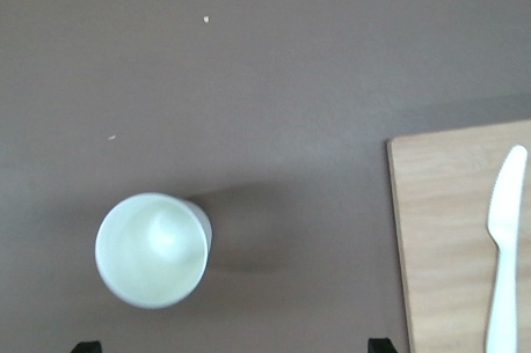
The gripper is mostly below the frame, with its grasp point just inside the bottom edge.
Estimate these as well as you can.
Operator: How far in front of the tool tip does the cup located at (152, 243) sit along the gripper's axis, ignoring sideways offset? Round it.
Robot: 8 in
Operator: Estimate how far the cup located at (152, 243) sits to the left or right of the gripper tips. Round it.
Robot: left 3 in
